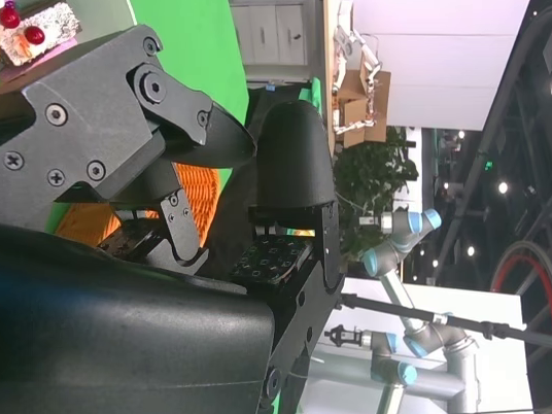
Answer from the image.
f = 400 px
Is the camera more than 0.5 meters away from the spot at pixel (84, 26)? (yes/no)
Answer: no
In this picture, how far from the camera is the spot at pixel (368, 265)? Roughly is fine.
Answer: 175 centimeters
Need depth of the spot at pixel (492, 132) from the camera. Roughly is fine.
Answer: 471 centimeters
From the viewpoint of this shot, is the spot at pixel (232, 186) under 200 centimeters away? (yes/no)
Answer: yes
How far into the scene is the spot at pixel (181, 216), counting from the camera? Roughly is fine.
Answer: 18 centimeters
